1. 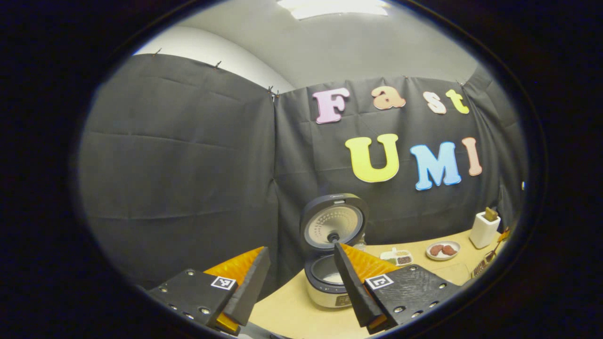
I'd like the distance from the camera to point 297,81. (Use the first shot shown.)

3053 millimetres

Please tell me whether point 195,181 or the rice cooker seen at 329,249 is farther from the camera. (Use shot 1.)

Point 195,181

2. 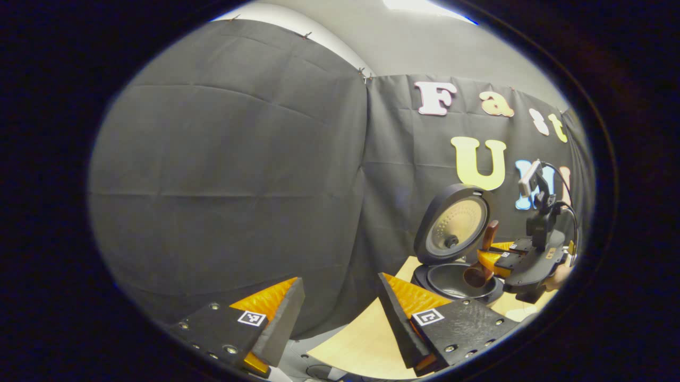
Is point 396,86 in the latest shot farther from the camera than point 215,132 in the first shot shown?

Yes

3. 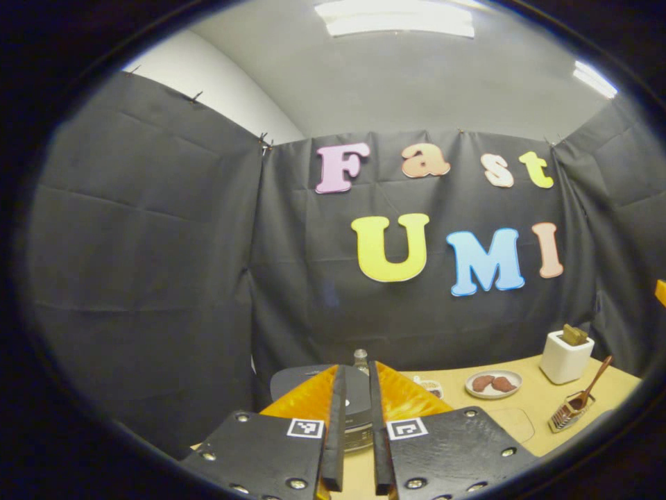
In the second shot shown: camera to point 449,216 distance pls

378 millimetres

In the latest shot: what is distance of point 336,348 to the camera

930 millimetres

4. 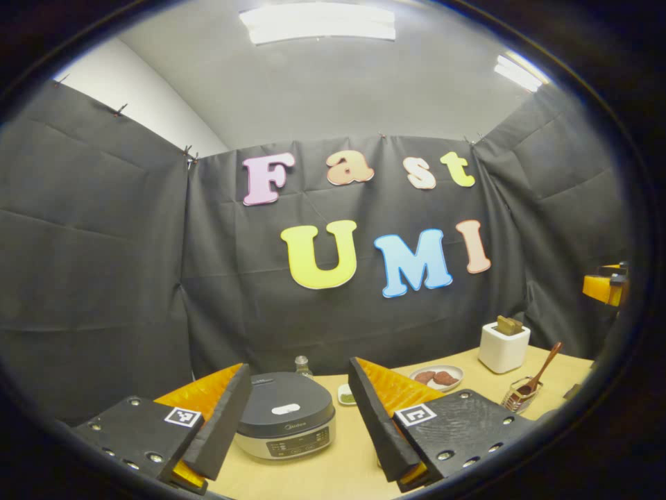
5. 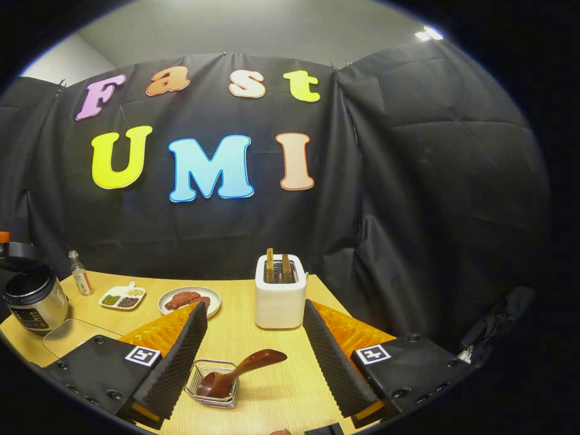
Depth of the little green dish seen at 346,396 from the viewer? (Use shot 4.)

610 millimetres

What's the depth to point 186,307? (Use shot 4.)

897 millimetres

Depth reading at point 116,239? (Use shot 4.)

576 millimetres

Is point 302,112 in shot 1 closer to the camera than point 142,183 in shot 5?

No

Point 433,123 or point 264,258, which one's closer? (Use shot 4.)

Point 264,258

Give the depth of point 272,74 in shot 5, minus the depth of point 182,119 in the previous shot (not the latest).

-960 millimetres

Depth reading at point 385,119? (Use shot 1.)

888 millimetres

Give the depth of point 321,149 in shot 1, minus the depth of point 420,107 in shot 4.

-1077 millimetres

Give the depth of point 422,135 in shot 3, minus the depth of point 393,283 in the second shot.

968 millimetres

